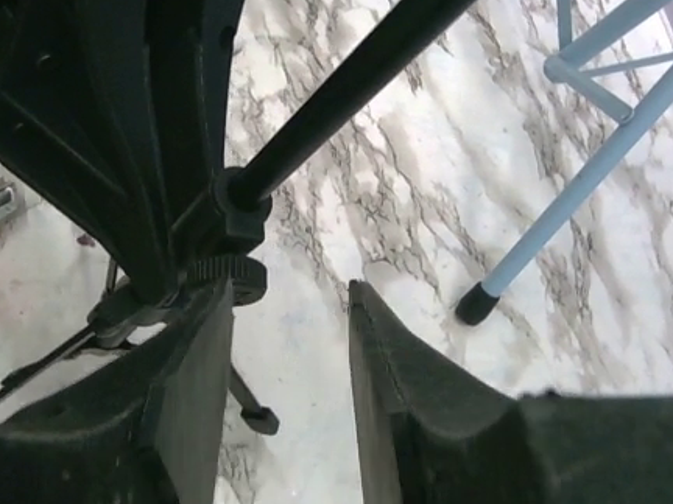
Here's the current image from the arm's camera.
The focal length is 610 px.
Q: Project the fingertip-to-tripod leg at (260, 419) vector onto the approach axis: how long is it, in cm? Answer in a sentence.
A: Only counting the approach direction, the tripod leg at (260, 419) is forward of the fingertip plane by 4.2 centimeters.
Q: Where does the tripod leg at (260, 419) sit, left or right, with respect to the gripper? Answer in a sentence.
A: To bring the tool in line with the tripod leg at (260, 419), nudge it left.
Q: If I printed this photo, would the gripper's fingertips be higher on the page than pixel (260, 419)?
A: Yes.
